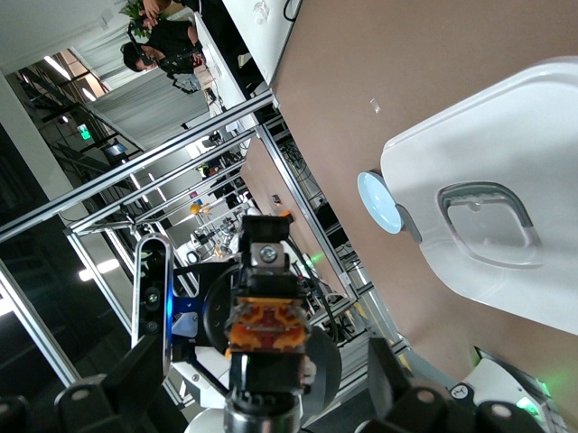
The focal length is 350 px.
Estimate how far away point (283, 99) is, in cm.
129.4
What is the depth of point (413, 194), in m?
0.445
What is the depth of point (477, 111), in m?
0.293
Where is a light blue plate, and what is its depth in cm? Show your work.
Location: (377, 200)
Edges: (364, 172), (394, 233)
Size in pixels = √((394 - 364)² + (233 - 172)²) = 68 px
Actual size ≈ 18.5 cm
Distance = focal length × actual size / size in pixels = 350 × 18.5 / 68 = 95.2 cm
